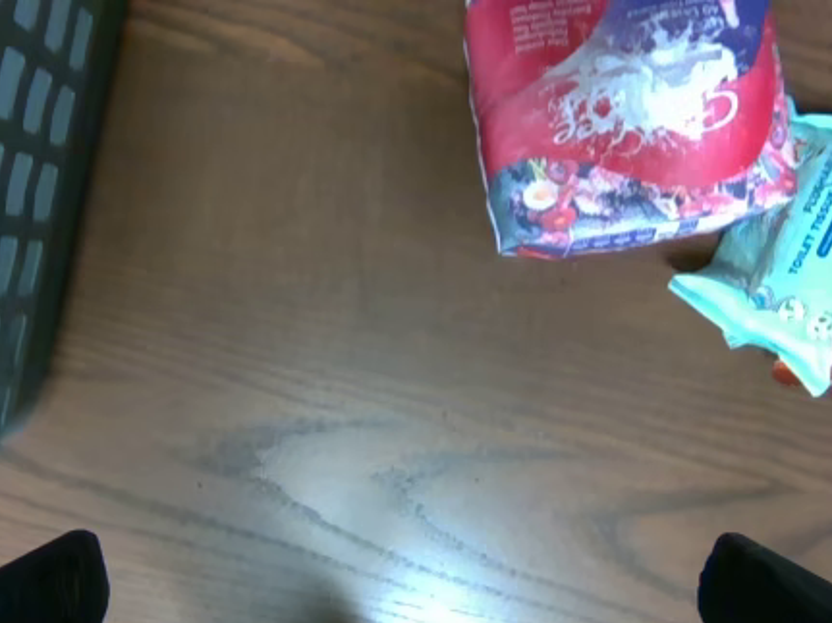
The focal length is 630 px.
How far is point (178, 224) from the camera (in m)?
0.34
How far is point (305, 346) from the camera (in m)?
0.34
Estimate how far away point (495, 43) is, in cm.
27.5
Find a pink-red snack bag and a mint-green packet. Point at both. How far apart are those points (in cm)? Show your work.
Pink-red snack bag: at (632, 105), depth ≈ 26.3 cm
Mint-green packet: at (776, 288), depth ≈ 28.0 cm
Difference in the image plane ≈ 10.4 cm
Depth difference = 28.0 - 26.3 = 1.7 cm
Straight-line distance = √(difference in the image plane² + depth difference²) = √(10.4² + 1.7²) = 10.5 cm
